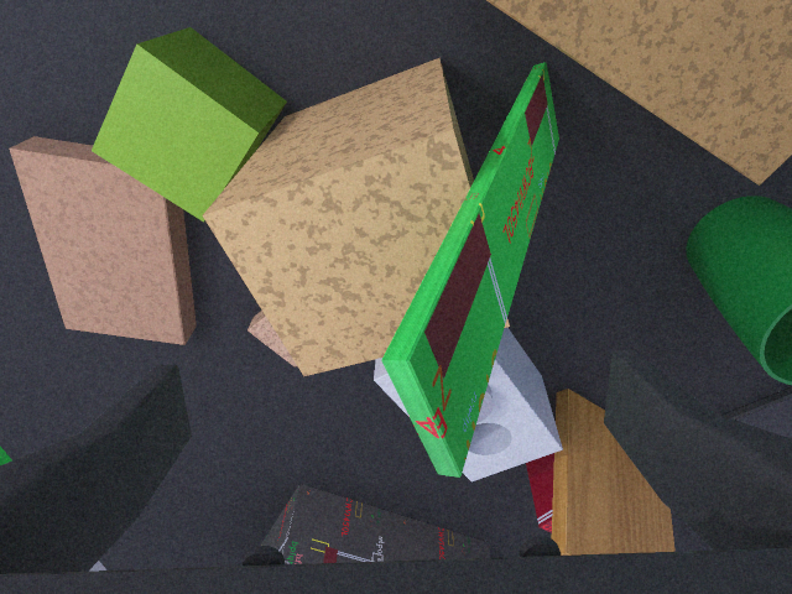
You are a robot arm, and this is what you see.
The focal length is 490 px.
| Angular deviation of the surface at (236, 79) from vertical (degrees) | 0° |
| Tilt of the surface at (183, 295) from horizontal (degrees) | 88° |
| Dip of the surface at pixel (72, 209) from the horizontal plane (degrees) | 0° |
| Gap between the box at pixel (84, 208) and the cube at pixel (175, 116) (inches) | 0.4 inches |
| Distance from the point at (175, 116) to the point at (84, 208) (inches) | 4.3 inches |
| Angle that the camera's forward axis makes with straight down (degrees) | 35° |
